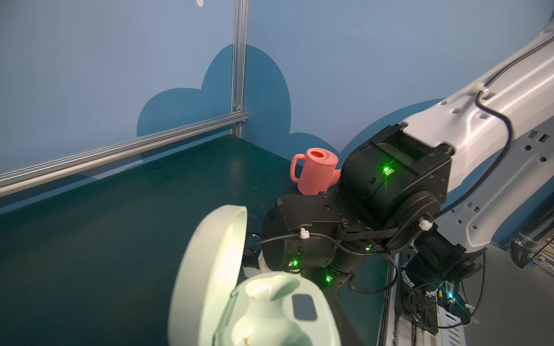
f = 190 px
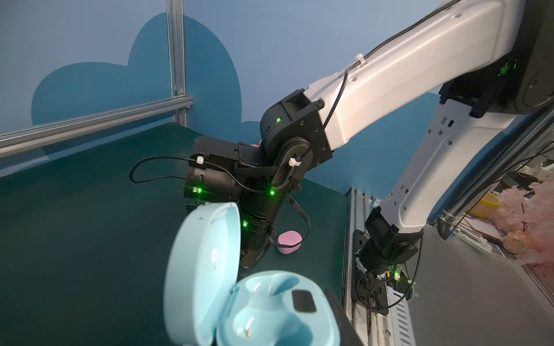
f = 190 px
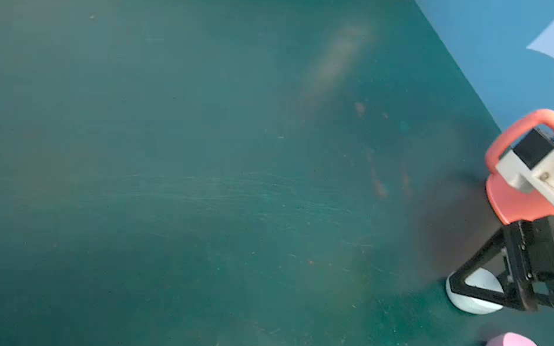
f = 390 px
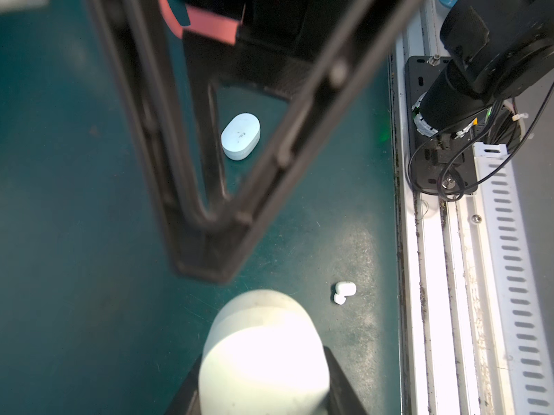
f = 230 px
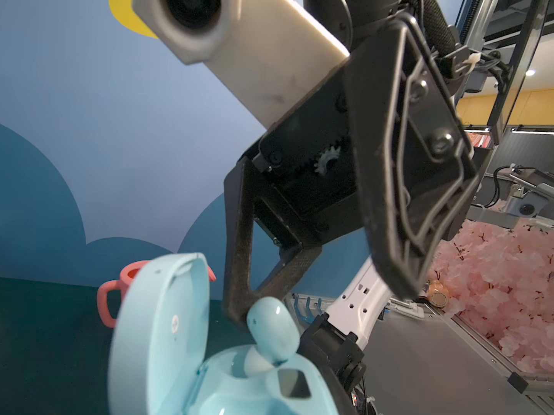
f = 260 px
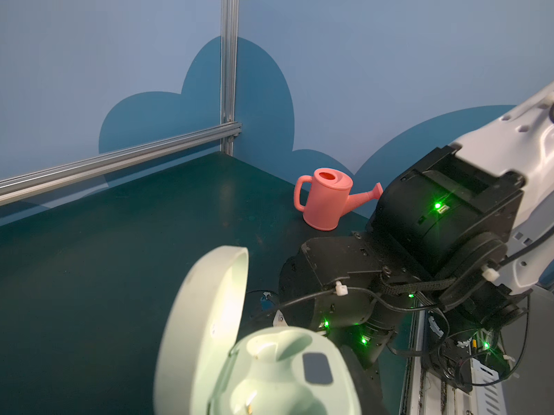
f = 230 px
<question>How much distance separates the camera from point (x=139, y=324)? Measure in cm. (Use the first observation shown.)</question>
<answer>28.4 cm</answer>
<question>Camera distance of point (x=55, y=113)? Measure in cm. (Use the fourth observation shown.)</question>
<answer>33.8 cm</answer>
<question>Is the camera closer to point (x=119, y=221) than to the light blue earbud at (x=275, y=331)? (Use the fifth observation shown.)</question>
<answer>no</answer>
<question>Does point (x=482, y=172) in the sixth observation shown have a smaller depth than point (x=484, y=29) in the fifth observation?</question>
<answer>yes</answer>
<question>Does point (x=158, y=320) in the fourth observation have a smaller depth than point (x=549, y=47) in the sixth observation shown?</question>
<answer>yes</answer>
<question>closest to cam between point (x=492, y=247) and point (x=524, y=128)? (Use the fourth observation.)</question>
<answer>point (x=492, y=247)</answer>
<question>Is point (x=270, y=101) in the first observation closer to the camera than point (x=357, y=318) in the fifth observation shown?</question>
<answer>no</answer>
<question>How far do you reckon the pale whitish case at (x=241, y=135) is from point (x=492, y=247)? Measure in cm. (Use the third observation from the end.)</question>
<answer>31.8 cm</answer>
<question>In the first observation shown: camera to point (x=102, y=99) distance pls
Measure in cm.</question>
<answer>46.1 cm</answer>
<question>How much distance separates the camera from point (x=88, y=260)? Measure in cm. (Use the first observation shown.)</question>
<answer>33.9 cm</answer>
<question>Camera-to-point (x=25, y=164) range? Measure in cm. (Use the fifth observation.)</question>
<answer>46.9 cm</answer>
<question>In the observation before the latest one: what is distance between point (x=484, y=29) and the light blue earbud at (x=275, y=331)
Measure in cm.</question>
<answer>70.5 cm</answer>
